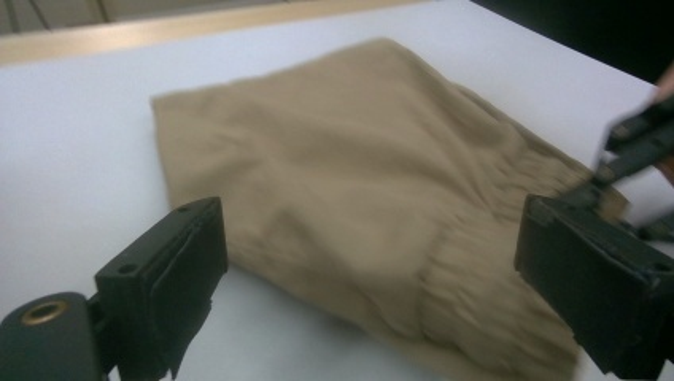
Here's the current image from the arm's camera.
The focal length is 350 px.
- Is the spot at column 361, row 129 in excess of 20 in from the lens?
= no
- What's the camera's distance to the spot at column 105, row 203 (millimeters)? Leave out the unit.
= 197
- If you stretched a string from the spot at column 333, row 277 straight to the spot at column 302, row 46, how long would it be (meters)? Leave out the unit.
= 0.289
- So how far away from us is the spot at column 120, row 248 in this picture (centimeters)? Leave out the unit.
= 18.0
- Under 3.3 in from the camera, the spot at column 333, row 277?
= no
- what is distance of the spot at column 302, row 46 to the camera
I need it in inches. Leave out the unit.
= 14.5
